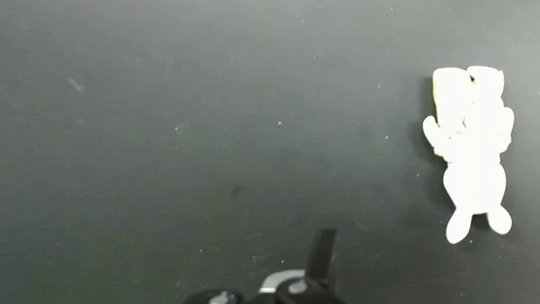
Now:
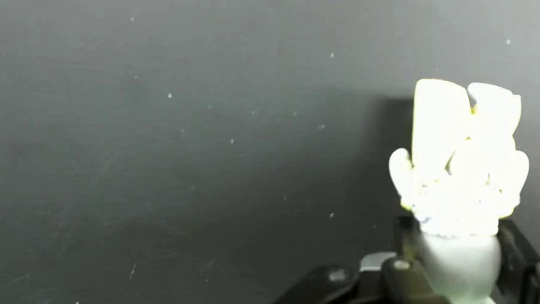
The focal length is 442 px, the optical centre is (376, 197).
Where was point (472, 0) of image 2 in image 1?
out of view
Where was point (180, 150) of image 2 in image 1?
[382, 174]
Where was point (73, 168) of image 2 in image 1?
[311, 171]
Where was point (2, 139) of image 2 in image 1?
[276, 144]
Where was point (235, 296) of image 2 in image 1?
[387, 283]
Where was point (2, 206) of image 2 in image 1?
[261, 186]
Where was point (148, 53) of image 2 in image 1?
[382, 108]
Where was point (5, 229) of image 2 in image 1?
[257, 201]
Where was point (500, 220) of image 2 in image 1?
moved
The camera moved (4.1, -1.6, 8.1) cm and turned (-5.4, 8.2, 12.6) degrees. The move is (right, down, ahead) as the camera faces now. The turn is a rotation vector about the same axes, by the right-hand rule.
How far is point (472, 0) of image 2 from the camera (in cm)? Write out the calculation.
In image 1: out of view, so can't triangulate
Estimated depth ~ 18.0 cm
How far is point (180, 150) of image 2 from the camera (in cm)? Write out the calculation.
In image 1: (382, 174)
Lens distortion: small
Without the rotation = (382, 174) rotated by (5.4, -8.2, -12.6) degrees = (309, 138)
Parallax in x = 309 - 180 = 129 px
Pixels from centre = 309 - 376 = -67 px
Depth = (focal length * move right - pixels from centre * move ahead) / parallax = (442 * 4.1 - (-67) * 8.1) / 129 = (1812.2 - (-542.7)) / 129 = 2354.9 / 129 = 18.3 cm
